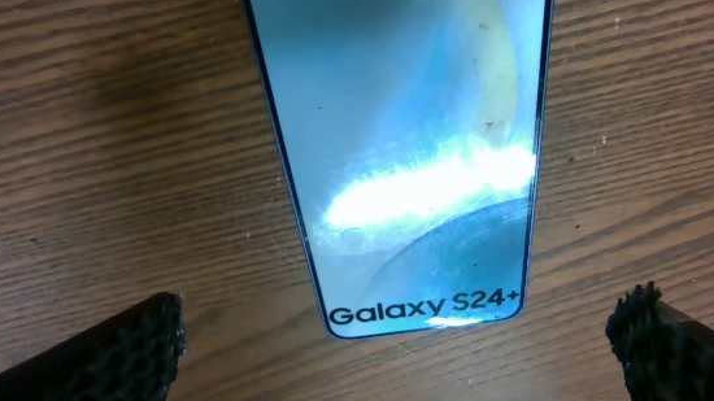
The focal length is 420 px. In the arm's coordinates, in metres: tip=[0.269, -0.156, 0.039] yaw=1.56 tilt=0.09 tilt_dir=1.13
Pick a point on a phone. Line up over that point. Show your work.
Phone: pixel (405, 129)
Going straight down, the gripper lands at: (373, 213)
Gap right in the image ≈ 0.009 m
Gap up in the image ≈ 0.028 m
Image right, in the arm's axes = (cos(yaw), sin(yaw)) = (cos(1.56), sin(1.56)) = (0.011, 1.000)
Image up, in the arm's axes = (-sin(yaw), cos(yaw)) = (-1.000, 0.011)
Move = gap right × image right + gap up × image up = 0.009 × (0.011, 1.000) + 0.028 × (-1.000, 0.011) = (-0.028, 0.009) m
New position = tip + move = (0.269, -0.156) + (-0.028, 0.009) = (0.241, -0.147) m
Distance to move = √((-0.028)² + 0.009²) = 0.029 m
Already lined up (within 0.02 m)? 0.029 ≥ 0.02, so no
